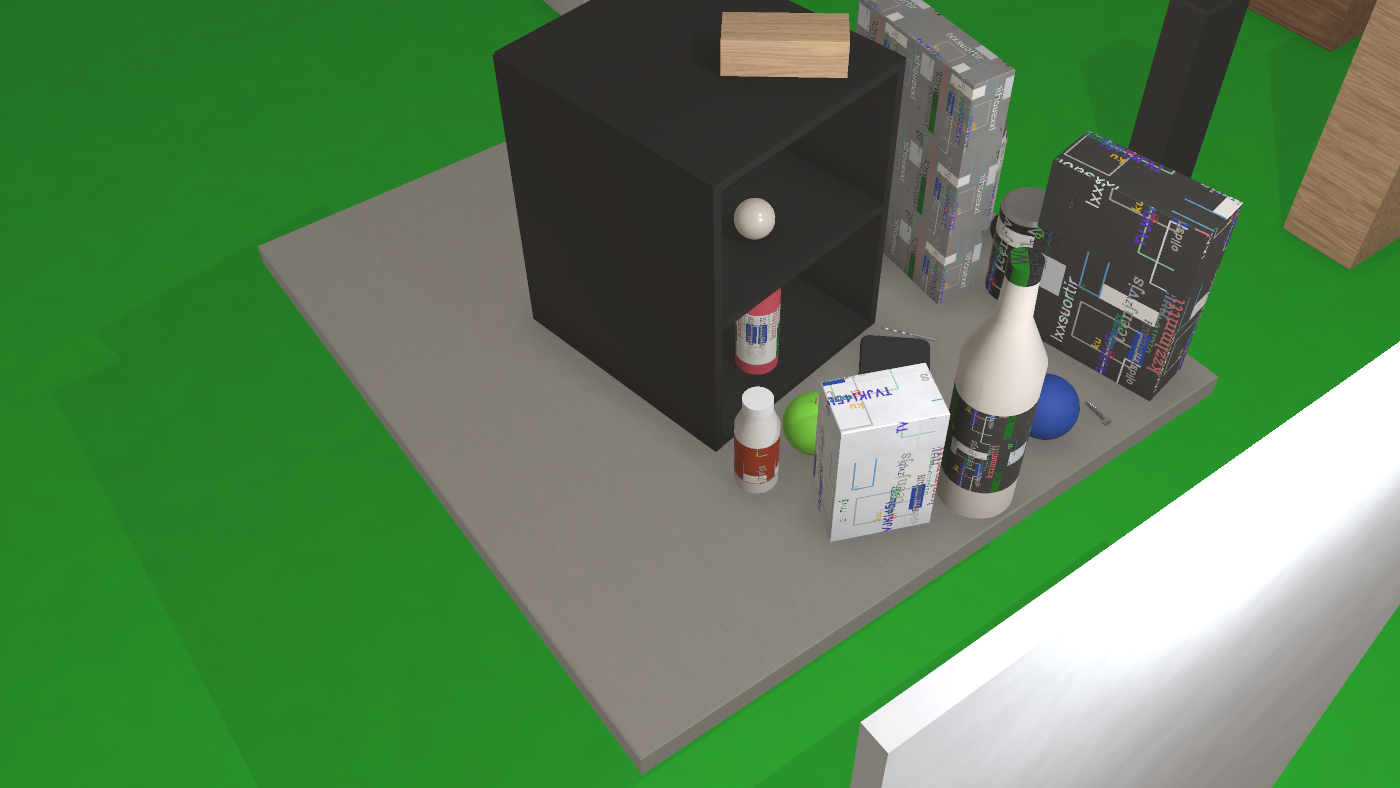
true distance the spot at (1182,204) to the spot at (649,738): 0.69 m
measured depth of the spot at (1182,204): 1.21 m
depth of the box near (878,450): 1.15 m
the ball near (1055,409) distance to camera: 1.27 m
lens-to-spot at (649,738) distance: 1.10 m
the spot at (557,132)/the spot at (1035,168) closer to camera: the spot at (557,132)
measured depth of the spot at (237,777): 1.83 m
